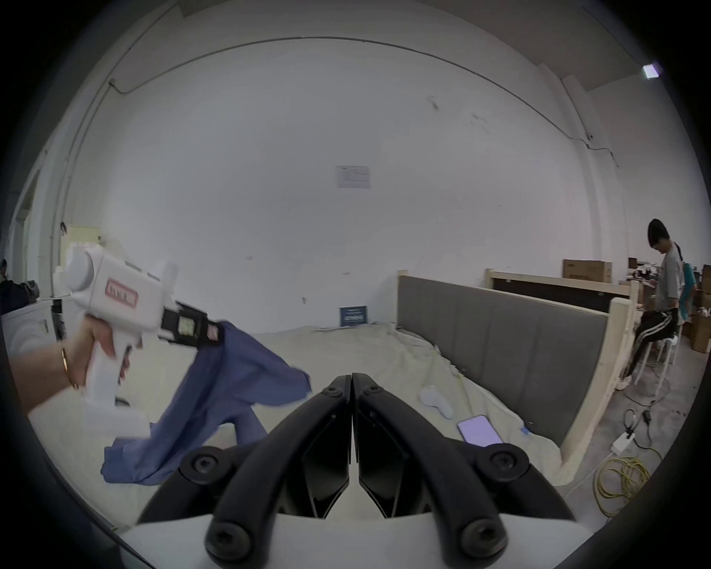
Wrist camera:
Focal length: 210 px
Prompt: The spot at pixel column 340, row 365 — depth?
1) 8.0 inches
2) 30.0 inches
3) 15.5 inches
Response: 2

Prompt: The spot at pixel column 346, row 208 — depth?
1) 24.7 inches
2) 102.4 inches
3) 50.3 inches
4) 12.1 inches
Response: 3

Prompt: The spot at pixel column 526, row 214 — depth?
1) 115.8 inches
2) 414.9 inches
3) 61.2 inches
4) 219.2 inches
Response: 3

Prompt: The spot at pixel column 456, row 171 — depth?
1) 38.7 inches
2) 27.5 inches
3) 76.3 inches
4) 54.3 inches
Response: 4

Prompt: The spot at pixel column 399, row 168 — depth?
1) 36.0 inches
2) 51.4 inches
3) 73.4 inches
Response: 2

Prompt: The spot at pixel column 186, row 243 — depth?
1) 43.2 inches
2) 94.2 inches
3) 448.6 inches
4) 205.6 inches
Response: 1

